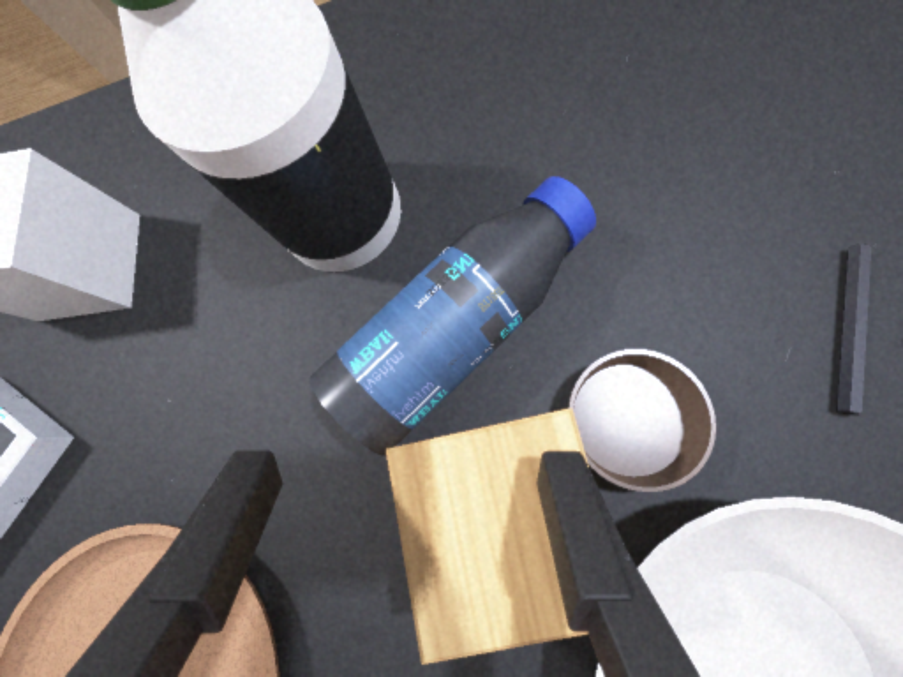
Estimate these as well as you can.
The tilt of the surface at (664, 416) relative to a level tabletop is 0°.
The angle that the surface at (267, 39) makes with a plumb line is 37°.
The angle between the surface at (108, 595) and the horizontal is 0°.
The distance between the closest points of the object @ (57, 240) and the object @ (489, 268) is 12.5 cm.
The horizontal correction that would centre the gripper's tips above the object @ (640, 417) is 8.1 cm.
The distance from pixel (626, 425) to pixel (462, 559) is 9.5 cm.
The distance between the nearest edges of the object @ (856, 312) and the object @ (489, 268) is 11.1 cm.
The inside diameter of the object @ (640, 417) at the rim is 5.2 cm.
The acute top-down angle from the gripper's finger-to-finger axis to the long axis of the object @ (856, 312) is 75°.
